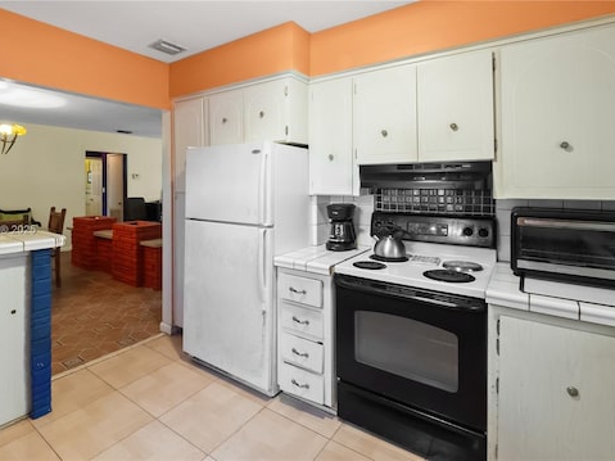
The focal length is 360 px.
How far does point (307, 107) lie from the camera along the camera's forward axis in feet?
8.45

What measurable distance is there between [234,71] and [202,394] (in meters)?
2.37

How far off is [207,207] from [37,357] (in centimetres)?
136

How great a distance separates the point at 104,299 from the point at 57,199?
3922mm

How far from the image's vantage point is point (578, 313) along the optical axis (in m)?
1.45

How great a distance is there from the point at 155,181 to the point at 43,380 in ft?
23.3

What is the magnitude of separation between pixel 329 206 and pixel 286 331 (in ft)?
3.00

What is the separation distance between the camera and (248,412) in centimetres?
215

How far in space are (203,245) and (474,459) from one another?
196cm

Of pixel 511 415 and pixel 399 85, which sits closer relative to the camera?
pixel 511 415

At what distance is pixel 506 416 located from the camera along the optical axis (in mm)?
1627

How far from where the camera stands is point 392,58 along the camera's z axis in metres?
2.24

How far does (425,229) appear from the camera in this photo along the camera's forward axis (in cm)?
243

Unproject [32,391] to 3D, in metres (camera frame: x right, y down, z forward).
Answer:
(-1.62, 0.94, 1.98)

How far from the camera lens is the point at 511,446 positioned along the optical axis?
1.62 metres

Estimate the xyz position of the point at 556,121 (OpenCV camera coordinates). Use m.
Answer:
(1.18, -0.52, 1.79)

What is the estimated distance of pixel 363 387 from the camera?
2006mm

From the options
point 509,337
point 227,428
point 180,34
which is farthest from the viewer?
point 180,34

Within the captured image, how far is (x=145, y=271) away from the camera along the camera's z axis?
479 cm

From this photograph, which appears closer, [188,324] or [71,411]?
[71,411]

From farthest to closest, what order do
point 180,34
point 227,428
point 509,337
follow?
point 180,34
point 227,428
point 509,337

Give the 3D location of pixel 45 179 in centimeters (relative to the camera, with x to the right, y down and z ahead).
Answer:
(-511, -100, 657)

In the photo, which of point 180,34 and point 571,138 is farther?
point 180,34
